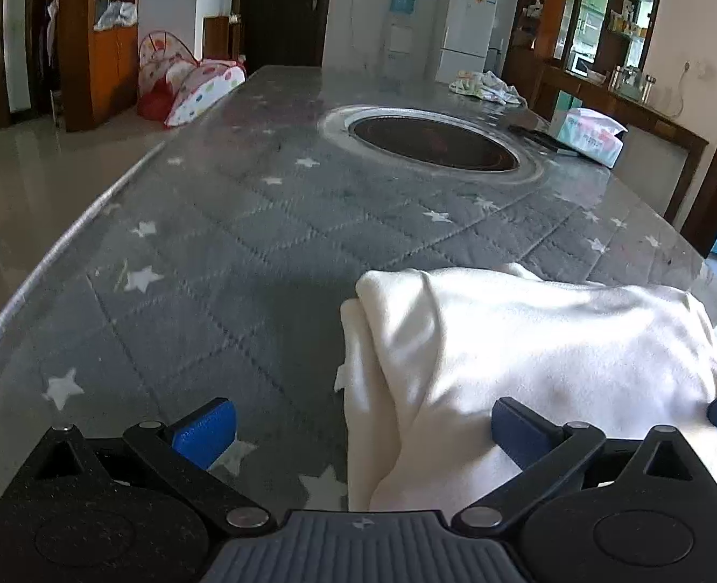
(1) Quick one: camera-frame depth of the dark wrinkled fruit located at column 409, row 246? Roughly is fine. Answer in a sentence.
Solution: I can't find the dark wrinkled fruit in this picture.
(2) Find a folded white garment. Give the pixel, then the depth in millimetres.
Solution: column 534, row 358, 181 mm
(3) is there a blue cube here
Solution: no
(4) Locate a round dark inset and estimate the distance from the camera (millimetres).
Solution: column 432, row 143, 514 mm
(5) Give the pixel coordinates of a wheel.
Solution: No wheel in view, so I can't say.
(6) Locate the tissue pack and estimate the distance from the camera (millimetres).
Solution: column 588, row 134, 569 mm
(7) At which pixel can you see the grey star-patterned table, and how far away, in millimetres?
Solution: column 254, row 250, 262 mm
